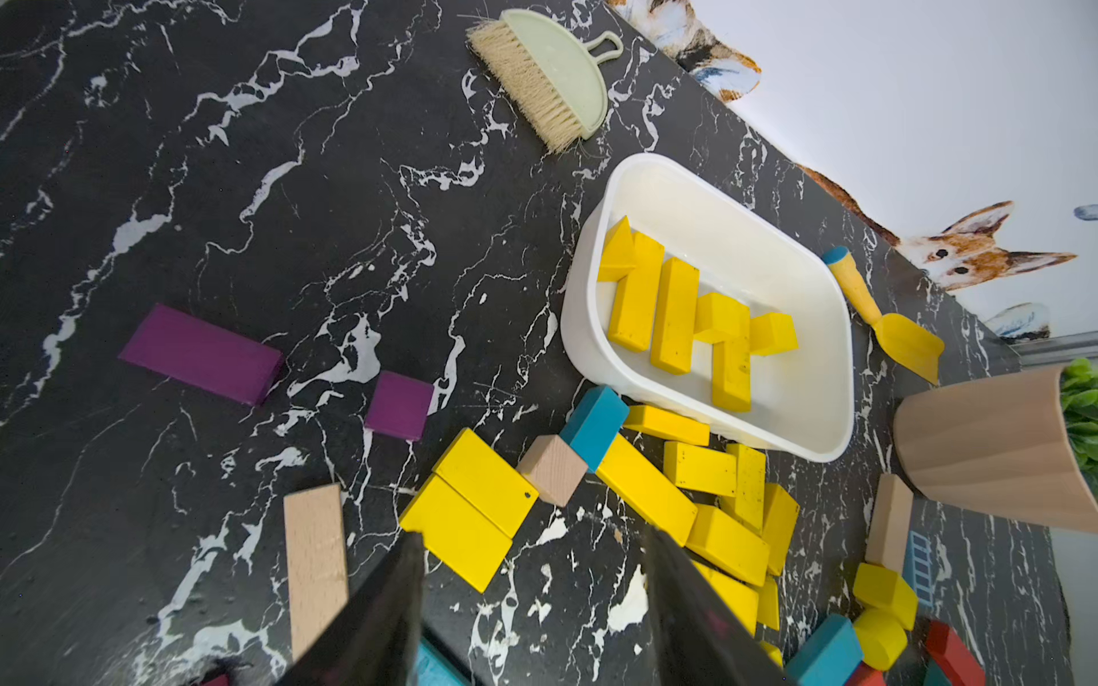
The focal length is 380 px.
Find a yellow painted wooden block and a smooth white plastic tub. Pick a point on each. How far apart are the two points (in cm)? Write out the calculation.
Yellow painted wooden block: at (627, 473), depth ≈ 26.5 cm
Smooth white plastic tub: at (756, 265), depth ≈ 34.0 cm
Gap in the image plane ≈ 19.8 cm
Depth gap = 34.0 − 26.5 = 7.5 cm
Straight-line distance = √(gap in the image plane² + depth gap²) = √(19.8² + 7.5²) = 21.2 cm
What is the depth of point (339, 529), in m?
0.195
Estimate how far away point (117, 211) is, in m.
0.201
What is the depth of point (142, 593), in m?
0.172
